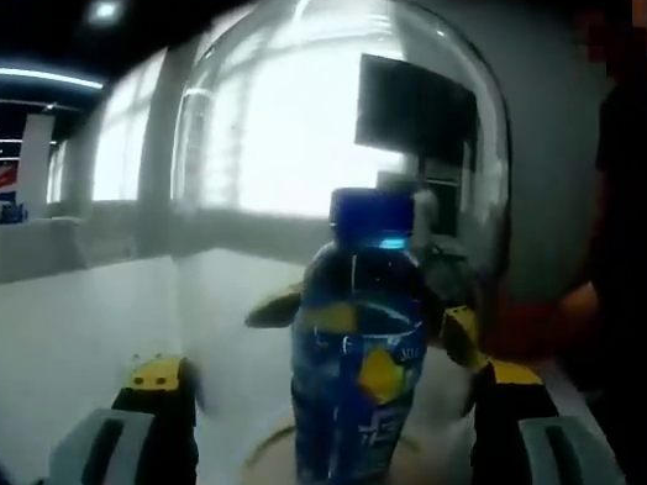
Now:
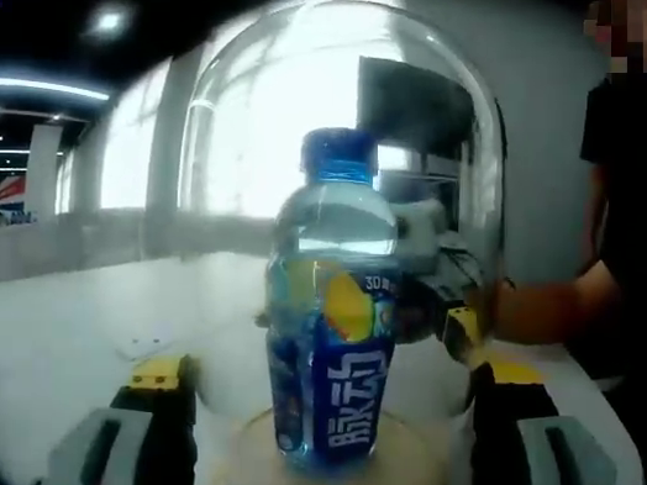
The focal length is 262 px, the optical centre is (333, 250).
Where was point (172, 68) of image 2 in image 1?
[167, 58]
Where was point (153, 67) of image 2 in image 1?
[148, 57]
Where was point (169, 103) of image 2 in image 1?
[164, 92]
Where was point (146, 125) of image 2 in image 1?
[140, 114]
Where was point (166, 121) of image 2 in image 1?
[159, 110]
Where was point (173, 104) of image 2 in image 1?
[167, 93]
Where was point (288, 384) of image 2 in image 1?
[315, 433]
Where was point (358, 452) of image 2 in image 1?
[373, 478]
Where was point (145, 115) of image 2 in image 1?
[138, 104]
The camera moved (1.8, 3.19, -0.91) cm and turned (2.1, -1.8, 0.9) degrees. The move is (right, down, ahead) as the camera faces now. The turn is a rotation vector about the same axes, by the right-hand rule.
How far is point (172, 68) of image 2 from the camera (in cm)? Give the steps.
Same point in image 1: (167, 58)
Lens distortion: too large to triangulate
Depth ~ 205.3 cm
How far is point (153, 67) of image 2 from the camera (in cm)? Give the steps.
Same point in image 1: (148, 57)
Lens distortion: too large to triangulate
Depth ~ 216.3 cm
